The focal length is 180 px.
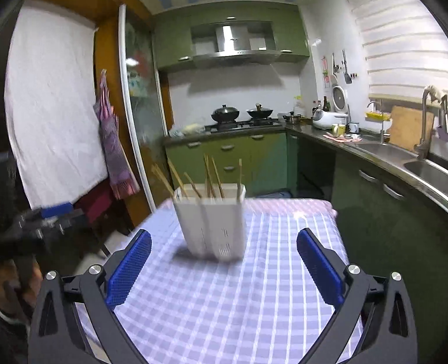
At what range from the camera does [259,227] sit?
0.477 m

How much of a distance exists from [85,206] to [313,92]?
2540 mm

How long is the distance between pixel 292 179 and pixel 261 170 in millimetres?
352

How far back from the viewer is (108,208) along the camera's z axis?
137.6cm

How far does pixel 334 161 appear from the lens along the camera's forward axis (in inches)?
37.11

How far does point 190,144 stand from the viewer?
5.863 ft

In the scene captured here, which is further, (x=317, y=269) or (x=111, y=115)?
(x=111, y=115)

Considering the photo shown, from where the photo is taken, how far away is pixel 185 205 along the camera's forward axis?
33.9 cm

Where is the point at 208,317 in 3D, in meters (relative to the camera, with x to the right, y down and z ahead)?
(-0.027, 0.238, 0.251)

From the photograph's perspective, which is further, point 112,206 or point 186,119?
point 186,119

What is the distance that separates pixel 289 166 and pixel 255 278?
1.676 m

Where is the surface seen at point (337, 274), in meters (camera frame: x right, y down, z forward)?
(0.053, 0.043, 0.063)

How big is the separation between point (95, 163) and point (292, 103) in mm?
2308

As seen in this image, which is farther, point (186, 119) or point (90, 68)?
point (186, 119)

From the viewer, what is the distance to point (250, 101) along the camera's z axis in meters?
2.111

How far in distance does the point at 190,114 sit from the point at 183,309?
7.264 ft

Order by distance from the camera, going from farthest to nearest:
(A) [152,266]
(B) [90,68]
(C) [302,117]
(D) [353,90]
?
1. (C) [302,117]
2. (D) [353,90]
3. (B) [90,68]
4. (A) [152,266]

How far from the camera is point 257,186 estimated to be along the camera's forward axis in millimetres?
1996

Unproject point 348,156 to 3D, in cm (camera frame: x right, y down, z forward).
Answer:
(66.1, -13.5, 78.8)

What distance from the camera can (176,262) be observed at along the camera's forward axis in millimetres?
386

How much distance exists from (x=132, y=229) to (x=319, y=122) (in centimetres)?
205.7

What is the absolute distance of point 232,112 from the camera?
5.999 ft

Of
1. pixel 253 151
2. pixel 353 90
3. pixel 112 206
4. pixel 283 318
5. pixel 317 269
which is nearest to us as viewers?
pixel 317 269
